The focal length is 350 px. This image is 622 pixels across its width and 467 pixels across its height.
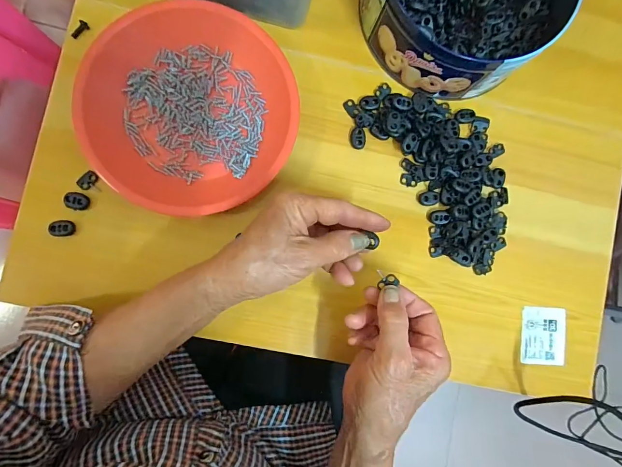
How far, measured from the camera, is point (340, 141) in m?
0.355

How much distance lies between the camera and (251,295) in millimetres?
264

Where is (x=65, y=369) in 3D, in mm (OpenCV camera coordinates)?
(-181, 101, 258)

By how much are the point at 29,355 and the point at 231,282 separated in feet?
0.529

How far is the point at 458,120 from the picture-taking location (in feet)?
1.202

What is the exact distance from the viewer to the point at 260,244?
0.250 meters

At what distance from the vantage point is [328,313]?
1.143ft

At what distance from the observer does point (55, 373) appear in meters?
0.255

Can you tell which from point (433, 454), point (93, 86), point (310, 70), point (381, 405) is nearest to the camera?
point (381, 405)

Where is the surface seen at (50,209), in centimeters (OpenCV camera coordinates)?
(-23.7, -2.2, 31.7)

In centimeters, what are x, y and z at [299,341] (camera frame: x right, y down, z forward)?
(-1.1, 10.7, 34.6)

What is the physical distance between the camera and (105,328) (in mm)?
267

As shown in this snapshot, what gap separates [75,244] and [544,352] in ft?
1.584

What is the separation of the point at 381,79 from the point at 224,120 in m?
0.169

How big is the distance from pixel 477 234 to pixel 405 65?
0.183 metres

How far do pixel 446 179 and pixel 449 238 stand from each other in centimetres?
6.0

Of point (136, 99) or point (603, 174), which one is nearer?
point (136, 99)

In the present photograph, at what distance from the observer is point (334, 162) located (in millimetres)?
354

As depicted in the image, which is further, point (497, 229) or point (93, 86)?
point (497, 229)

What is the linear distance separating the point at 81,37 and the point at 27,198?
0.527 feet

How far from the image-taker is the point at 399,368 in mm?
260

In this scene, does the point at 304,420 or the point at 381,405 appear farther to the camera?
the point at 304,420

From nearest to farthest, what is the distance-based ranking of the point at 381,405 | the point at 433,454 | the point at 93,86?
the point at 381,405 < the point at 93,86 < the point at 433,454
